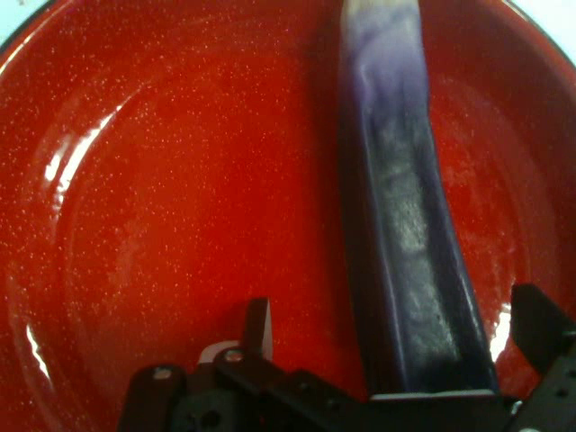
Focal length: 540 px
Which of the spot at [448, 272] and the spot at [242, 124] is at the greater distance from the camera?
Options: the spot at [242, 124] | the spot at [448, 272]
the spot at [242, 124]
Is the spot at [120, 171] at less than 0.13 meters from the camera?
Options: Yes | No
No
does the camera sit more than 0.31 meters from the spot at [309, 364]
Options: Yes | No
No
Find the distance between the spot at [365, 337] and the camera.
Options: 0.838 meters | 0.094 meters | 0.196 meters | 0.405 meters
0.196 meters
Could you estimate how far the spot at [370, 119] is from the camera?
Options: 0.107 meters | 0.195 meters
0.195 meters
